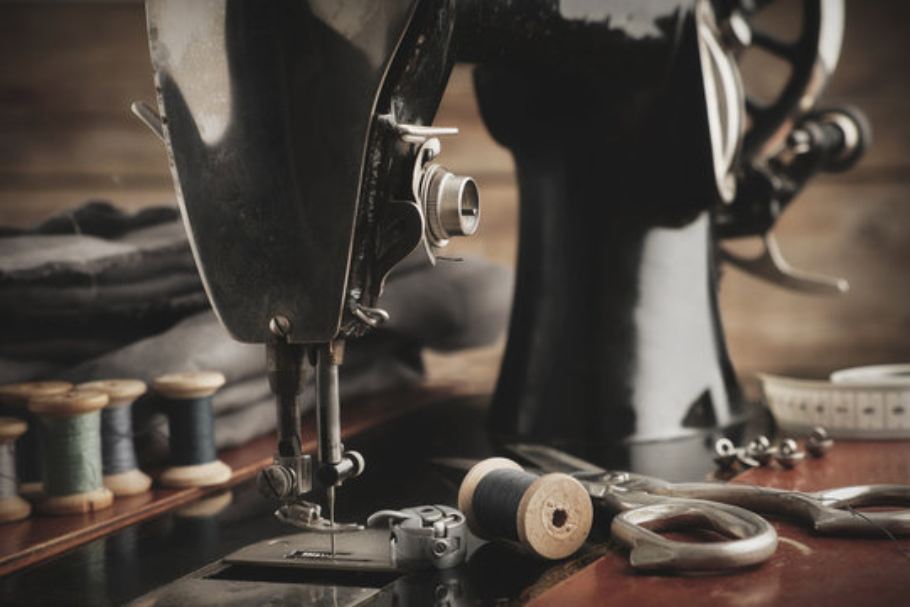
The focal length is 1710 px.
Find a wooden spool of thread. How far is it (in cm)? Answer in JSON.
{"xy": [526, 508], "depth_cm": 50.2}
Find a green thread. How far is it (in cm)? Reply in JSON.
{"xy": [71, 454], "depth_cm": 58.1}
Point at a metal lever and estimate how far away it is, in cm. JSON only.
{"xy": [784, 270], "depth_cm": 75.0}
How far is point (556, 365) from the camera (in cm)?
67.4
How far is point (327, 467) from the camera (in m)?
0.500
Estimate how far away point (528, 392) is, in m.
0.681
